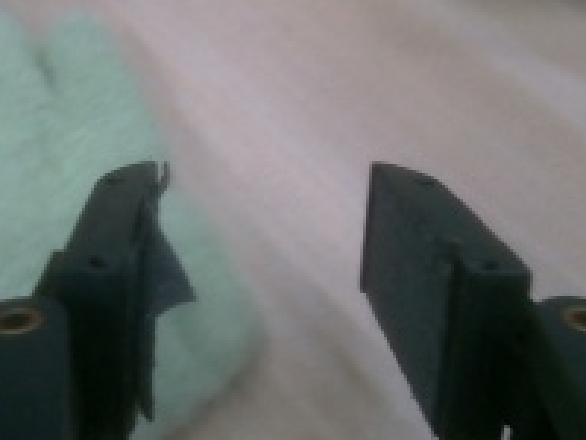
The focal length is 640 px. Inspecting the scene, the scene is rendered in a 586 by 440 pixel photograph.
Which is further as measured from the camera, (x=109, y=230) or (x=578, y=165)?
(x=578, y=165)

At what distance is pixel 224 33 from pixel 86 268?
10.7 centimetres

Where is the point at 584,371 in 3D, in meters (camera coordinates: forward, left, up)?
(0.066, -0.027, -0.014)

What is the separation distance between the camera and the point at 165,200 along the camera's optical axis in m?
0.125

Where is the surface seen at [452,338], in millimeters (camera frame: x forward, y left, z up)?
(78, -18, -13)

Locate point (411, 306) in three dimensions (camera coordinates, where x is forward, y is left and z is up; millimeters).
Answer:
(88, -15, -11)

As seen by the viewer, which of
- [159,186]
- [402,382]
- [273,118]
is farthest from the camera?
[273,118]

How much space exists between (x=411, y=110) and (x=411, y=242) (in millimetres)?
74

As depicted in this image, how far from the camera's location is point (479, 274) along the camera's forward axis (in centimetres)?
7.4

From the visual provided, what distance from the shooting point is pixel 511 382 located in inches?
3.09

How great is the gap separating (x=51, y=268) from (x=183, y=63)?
0.098 meters

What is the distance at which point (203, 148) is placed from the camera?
150mm

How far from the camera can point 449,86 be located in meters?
0.157

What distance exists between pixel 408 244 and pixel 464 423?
0.075 feet

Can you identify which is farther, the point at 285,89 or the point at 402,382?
the point at 285,89

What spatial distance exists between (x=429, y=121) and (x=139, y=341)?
97mm

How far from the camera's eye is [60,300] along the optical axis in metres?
0.069

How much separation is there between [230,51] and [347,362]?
81mm

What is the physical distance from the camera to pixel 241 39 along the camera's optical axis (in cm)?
16.2

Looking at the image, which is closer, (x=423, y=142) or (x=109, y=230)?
(x=109, y=230)

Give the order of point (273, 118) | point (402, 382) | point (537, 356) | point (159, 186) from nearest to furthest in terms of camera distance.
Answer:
1. point (537, 356)
2. point (159, 186)
3. point (402, 382)
4. point (273, 118)

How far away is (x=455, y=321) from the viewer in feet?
0.252

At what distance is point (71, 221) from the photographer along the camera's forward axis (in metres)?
0.110
